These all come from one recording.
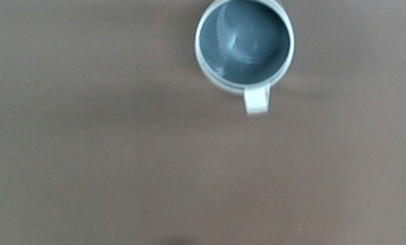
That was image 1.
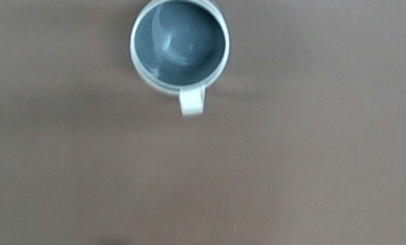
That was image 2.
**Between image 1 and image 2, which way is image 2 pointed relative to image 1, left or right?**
right

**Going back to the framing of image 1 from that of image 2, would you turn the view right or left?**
left

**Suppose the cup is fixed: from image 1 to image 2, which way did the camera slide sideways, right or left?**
right

